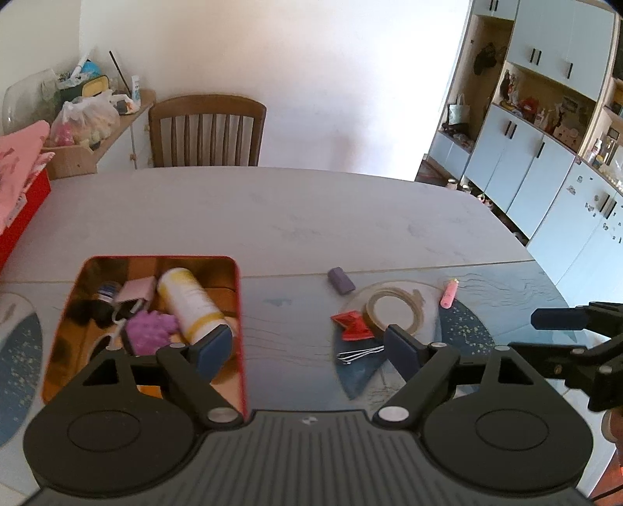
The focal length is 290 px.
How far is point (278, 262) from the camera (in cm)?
39.4
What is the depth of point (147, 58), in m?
0.776
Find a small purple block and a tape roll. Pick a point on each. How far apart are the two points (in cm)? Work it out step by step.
Small purple block: at (338, 278), depth ~ 37.4 cm
Tape roll: at (414, 301), depth ~ 35.3 cm
Gap in the image plane ~ 10.1 cm
Depth gap = 37.4 - 35.3 = 2.1 cm
Distance = sqrt(gap in the image plane**2 + depth gap**2) = sqrt(10.1**2 + 2.1**2) = 10.3 cm
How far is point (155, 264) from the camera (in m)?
0.288
